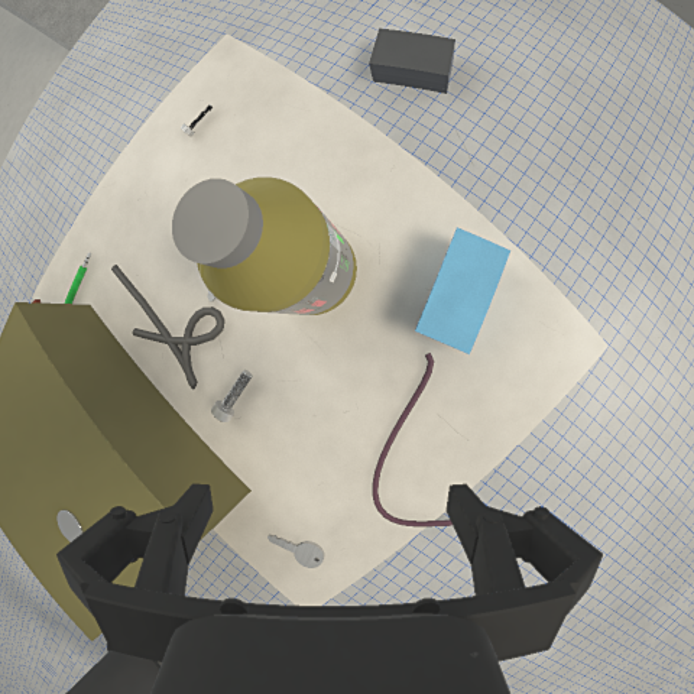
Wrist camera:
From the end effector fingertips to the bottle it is 0.09 m.
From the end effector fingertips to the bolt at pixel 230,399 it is 0.16 m.
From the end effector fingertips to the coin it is 0.22 m.
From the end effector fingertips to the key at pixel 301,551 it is 0.19 m.
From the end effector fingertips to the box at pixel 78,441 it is 0.18 m.
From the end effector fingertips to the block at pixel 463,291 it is 0.14 m.
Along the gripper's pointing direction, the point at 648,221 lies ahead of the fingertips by 0.12 m.
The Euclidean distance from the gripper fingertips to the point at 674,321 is 0.26 m.
